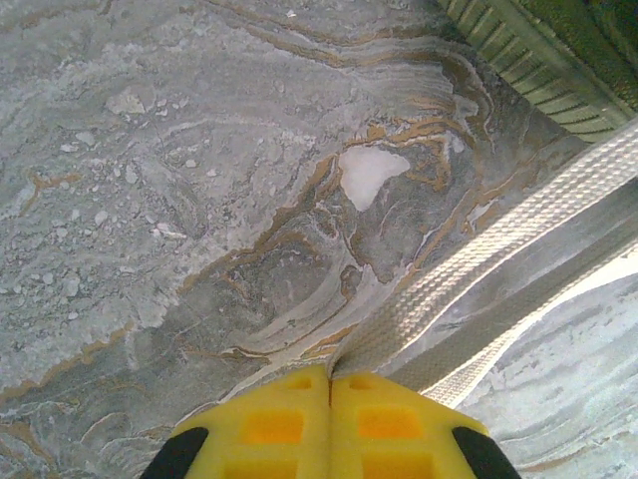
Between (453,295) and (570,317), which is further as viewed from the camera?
(570,317)

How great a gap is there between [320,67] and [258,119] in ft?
0.081

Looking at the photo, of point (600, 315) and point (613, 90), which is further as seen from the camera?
point (600, 315)

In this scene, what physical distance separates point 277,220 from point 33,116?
0.079 m

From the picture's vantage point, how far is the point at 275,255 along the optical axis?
0.397 ft

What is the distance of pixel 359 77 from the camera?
119 mm

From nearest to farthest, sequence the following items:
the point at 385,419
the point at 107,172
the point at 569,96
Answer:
the point at 385,419 < the point at 569,96 < the point at 107,172

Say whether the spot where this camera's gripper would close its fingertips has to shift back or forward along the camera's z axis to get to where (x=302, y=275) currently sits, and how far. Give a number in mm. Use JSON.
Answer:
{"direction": "forward", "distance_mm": 29}

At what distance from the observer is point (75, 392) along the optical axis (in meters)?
0.120

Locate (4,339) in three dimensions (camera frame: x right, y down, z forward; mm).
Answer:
(-98, 30, 118)

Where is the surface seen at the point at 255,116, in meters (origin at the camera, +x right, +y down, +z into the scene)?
(-0.021, -0.038, 0.119)

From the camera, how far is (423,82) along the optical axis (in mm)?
120

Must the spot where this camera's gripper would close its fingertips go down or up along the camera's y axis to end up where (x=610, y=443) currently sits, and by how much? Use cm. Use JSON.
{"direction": "down", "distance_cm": 3.3}

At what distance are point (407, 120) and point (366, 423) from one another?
0.290ft

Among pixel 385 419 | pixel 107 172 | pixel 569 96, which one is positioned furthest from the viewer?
pixel 107 172

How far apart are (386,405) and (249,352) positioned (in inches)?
2.45

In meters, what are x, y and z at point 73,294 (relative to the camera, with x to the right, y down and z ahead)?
(-0.077, 0.017, 0.119)

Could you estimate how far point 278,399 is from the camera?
0.238 feet

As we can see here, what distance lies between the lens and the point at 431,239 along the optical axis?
0.404 ft

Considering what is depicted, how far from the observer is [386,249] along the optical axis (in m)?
0.123

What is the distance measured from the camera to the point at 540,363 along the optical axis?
5.00 inches

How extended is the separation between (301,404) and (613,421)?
0.121 m

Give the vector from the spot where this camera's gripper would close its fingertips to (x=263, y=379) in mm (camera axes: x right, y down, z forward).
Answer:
(-20, 9, 30)

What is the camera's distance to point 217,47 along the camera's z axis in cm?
11.7

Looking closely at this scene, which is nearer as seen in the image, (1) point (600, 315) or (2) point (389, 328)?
(2) point (389, 328)

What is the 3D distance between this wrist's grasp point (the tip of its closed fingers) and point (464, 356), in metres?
0.039

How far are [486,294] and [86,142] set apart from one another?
5.21 inches
